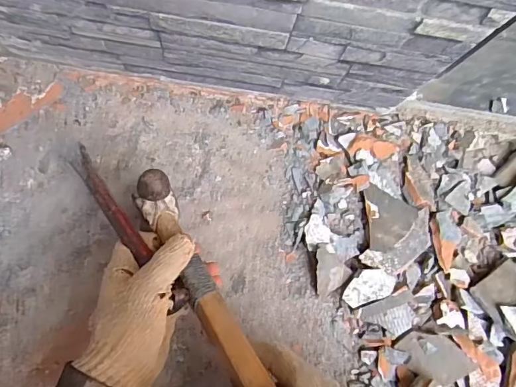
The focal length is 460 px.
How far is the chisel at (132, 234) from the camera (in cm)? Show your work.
Endpoints: (78, 148), (184, 305)
Real size ≈ 16.7 cm
Size in pixels = √((184 − 78)² + (305 − 148)²) = 189 px
Distance from the camera = focal length × real size / size in pixels = 460 × 16.7 / 189 = 40.6 cm
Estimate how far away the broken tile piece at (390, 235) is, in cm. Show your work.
Endpoints: (371, 184), (394, 275)
Real size ≈ 10.0 cm
Size in pixels = √((394 − 371)² + (275 − 184)²) = 94 px
Distance from the camera = focal length × real size / size in pixels = 460 × 10.0 / 94 = 48.9 cm
